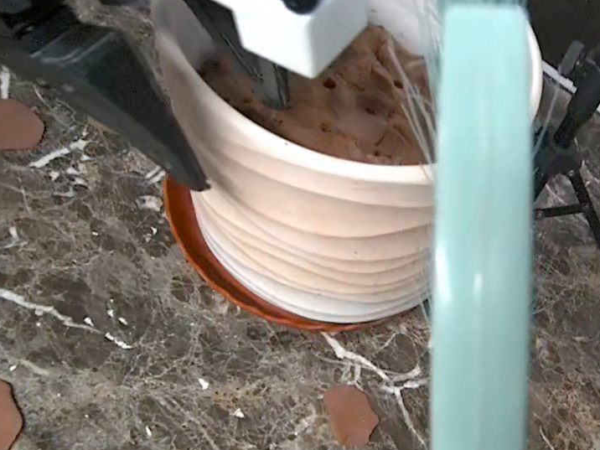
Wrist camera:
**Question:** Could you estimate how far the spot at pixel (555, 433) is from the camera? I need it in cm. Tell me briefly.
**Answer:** 37.0cm or so.

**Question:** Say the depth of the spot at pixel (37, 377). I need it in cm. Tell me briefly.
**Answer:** Somewhere near 38.7cm.

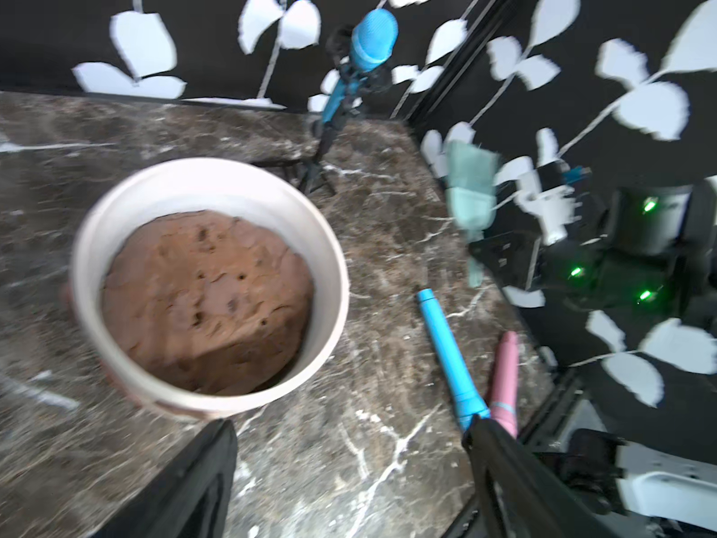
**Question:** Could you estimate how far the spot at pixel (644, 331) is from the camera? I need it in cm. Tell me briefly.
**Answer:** 56.8cm or so.

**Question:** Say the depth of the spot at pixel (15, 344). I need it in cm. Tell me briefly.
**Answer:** Somewhere near 28.1cm.

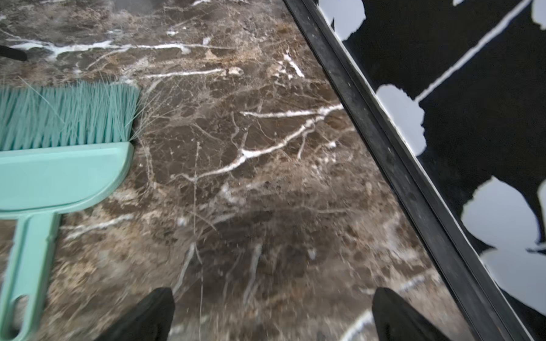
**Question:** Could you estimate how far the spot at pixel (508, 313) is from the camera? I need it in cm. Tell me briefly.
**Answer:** 20.7cm or so.

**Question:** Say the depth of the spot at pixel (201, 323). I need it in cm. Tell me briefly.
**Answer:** Somewhere near 14.3cm.

